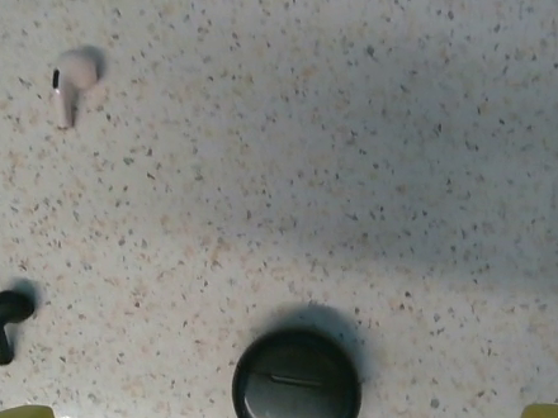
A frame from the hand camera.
Point (x=297, y=379) sits seven inches from the camera.
The black earbuds at (x=5, y=321) is at a depth of eight inches.
The black case at (x=296, y=392) lies at a distance from the black earbuds at (x=5, y=321) of about five inches.
The depth of point (x=198, y=46) is eight inches.
